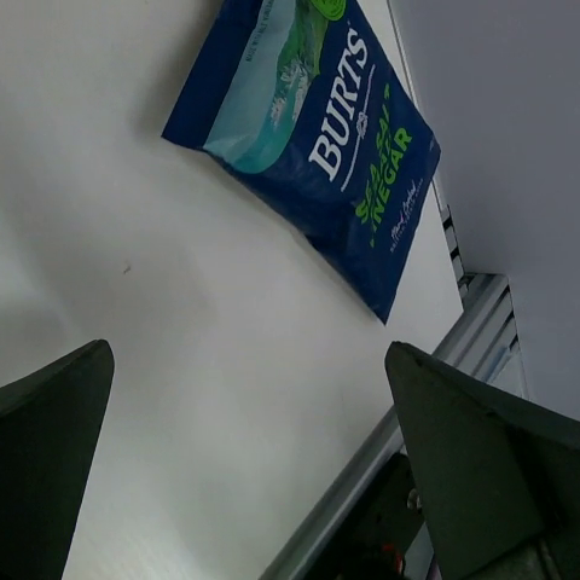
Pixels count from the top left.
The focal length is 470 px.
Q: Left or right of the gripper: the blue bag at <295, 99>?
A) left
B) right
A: B) right
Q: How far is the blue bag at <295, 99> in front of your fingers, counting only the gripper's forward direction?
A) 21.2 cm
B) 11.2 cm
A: B) 11.2 cm
